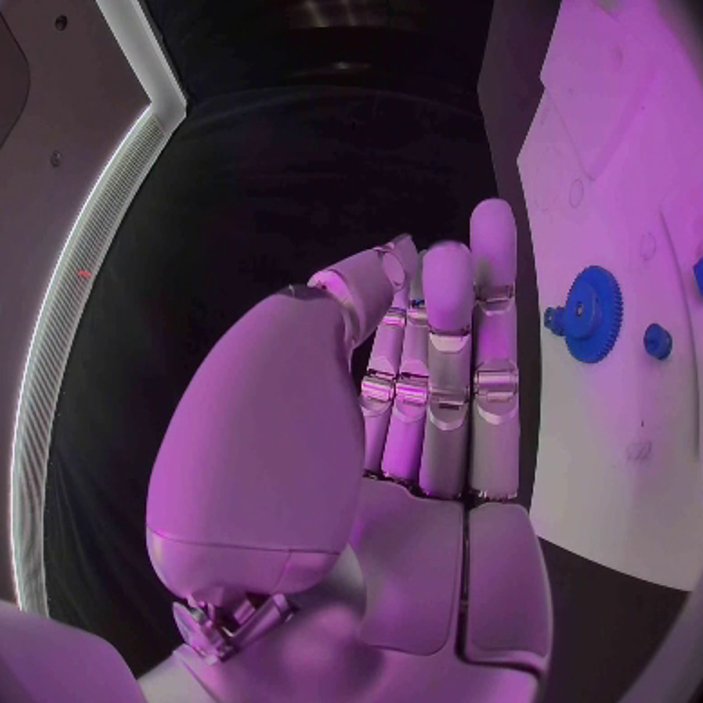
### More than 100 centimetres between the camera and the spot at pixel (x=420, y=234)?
no

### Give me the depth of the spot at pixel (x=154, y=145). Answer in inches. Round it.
~37 inches

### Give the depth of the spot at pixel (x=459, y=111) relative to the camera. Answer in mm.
~708 millimetres

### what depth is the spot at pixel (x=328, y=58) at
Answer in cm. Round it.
~79 centimetres

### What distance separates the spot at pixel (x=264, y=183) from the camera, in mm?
~732 millimetres

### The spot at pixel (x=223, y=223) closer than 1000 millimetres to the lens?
yes

